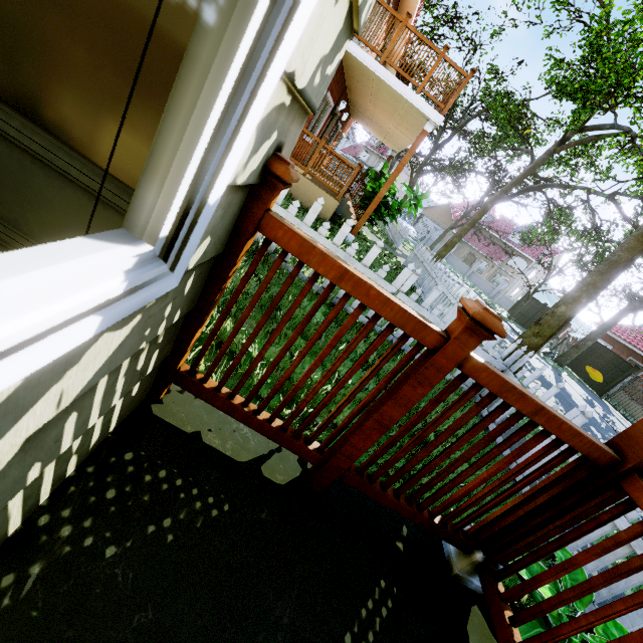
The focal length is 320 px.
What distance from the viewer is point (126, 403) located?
1.15 m

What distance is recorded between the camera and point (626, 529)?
1173 mm

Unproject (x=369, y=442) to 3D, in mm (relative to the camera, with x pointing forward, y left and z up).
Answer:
(1348, -200, -507)

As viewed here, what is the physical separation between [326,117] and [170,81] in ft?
38.4

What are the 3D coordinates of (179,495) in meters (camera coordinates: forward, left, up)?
(1.14, 0.50, -0.62)

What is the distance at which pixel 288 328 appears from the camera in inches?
130

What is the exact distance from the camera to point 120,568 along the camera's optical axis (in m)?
0.91

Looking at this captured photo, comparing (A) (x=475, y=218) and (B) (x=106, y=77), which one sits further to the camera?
(A) (x=475, y=218)

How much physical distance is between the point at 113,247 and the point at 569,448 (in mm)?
1695

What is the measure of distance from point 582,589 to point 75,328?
70.8 inches

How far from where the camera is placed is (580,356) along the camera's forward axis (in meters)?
21.6

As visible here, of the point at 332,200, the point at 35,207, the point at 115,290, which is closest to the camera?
the point at 115,290

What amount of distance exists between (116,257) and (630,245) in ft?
31.8

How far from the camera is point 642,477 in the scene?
125 centimetres

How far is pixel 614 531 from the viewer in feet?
15.1

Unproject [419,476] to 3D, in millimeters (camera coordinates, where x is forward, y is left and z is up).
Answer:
(1434, -437, -692)

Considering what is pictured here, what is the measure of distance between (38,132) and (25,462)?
3.54ft

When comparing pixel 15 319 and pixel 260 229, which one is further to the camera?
pixel 260 229

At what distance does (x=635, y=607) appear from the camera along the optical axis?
3.45 feet

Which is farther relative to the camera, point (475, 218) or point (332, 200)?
point (475, 218)

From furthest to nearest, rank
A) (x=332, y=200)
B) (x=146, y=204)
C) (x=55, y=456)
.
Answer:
(x=332, y=200) > (x=55, y=456) > (x=146, y=204)

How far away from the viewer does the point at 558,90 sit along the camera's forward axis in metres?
17.6

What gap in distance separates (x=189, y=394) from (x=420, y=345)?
106cm
